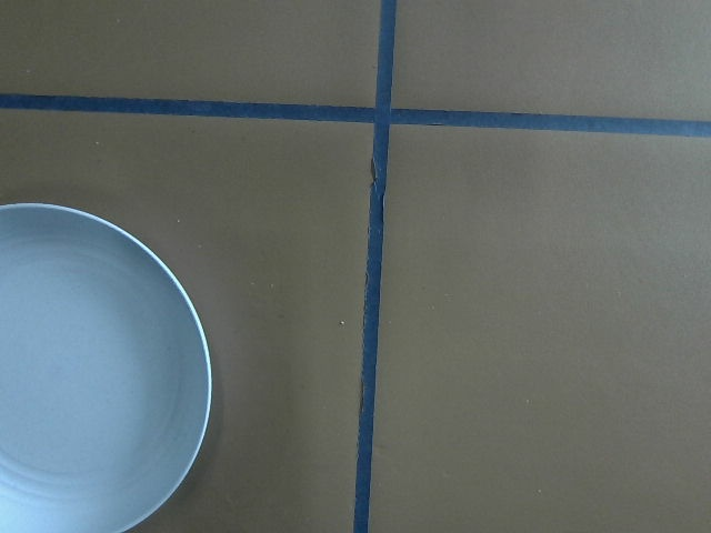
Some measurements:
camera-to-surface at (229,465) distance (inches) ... 14.1
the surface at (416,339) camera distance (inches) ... 13.8
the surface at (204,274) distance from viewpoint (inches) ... 13.8
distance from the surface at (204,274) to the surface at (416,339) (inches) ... 5.9
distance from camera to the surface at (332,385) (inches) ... 13.9
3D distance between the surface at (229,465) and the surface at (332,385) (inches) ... 3.6
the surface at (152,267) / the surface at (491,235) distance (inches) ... 8.8
